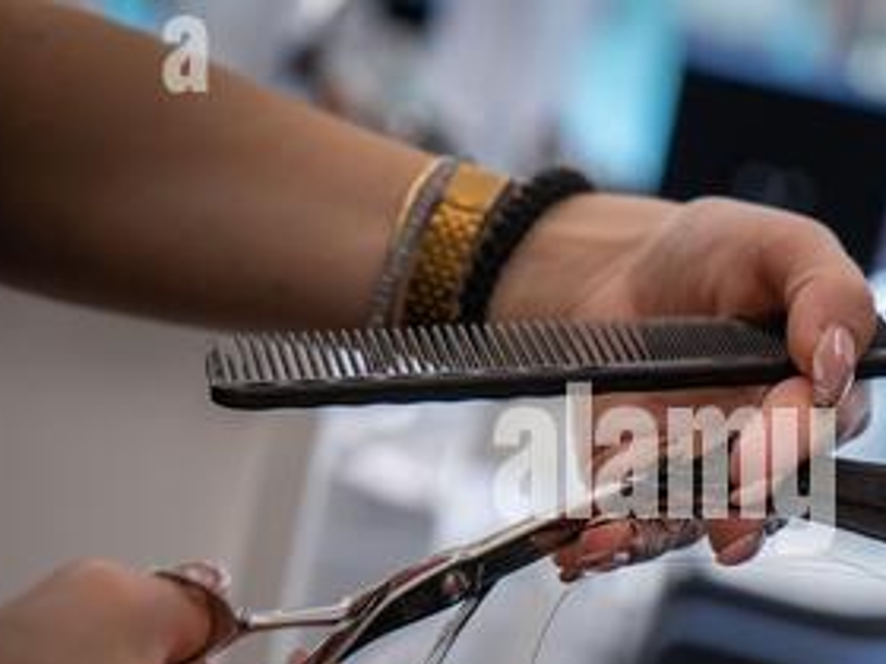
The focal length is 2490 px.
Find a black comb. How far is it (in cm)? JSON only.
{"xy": [593, 358], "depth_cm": 49.5}
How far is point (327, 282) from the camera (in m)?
0.624
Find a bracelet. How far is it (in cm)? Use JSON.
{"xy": [409, 238], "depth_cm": 62.3}
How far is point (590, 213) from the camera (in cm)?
63.0
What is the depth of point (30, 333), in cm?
64.8
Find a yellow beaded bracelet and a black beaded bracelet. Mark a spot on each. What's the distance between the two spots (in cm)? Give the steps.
Yellow beaded bracelet: at (450, 245), depth ≈ 62.2 cm
Black beaded bracelet: at (514, 232), depth ≈ 62.0 cm
Offset in the image plane ≈ 1.6 cm
Depth offset = 62.2 − 62.0 = 0.2 cm
Distance = √(offset in the image plane² + depth offset²) = √(1.6² + 0.2²) = 1.6 cm
